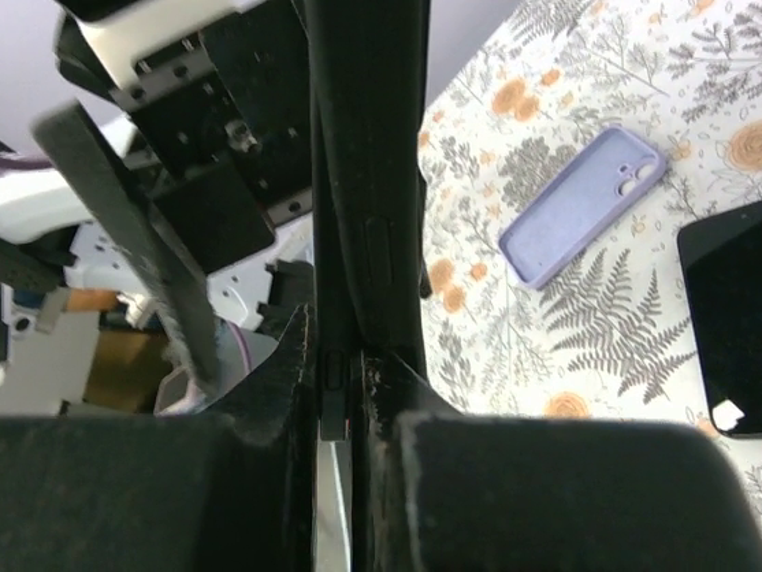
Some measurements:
Can u tell how long the lilac case is
A: 91 mm B: 152 mm
Answer:
B
What distance is the phone at pixel [724, 249] from the camera at?
A: 353 mm B: 192 mm
Answer:
A
